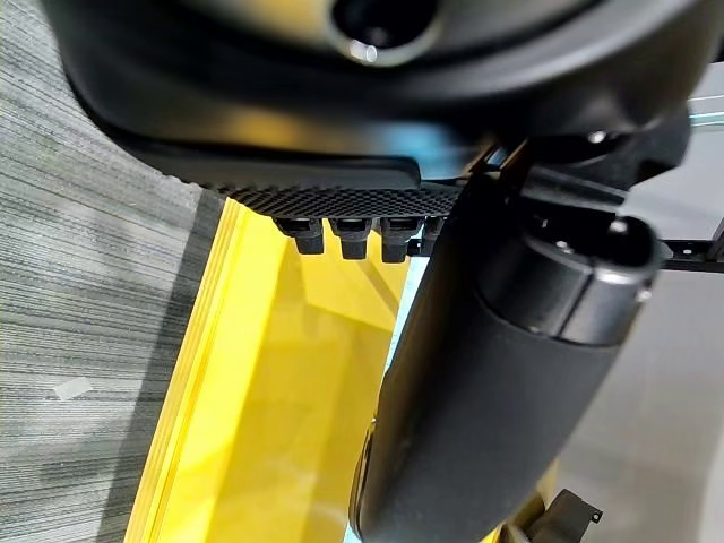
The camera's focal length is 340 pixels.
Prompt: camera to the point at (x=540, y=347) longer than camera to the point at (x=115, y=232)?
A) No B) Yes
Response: A)

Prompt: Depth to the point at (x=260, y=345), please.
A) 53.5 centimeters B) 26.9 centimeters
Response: A)

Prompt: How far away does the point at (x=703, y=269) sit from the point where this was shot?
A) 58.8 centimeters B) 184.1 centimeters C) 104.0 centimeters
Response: A)

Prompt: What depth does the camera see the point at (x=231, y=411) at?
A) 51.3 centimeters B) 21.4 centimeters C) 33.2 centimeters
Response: A)

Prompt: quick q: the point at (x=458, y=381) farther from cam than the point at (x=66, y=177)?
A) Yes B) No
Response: B)

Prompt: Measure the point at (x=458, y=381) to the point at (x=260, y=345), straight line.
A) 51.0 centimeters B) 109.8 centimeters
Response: A)

